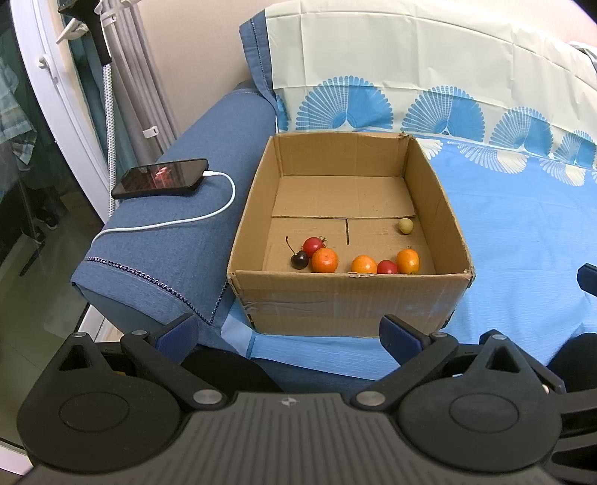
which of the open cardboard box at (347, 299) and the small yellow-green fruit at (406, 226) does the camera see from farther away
small yellow-green fruit
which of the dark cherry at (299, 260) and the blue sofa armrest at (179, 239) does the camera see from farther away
dark cherry
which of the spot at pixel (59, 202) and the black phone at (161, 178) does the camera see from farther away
spot at pixel (59, 202)
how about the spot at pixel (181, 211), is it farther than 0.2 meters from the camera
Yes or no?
Yes.
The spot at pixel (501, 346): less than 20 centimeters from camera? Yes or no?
Yes.
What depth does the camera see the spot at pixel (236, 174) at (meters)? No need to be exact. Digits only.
0.45
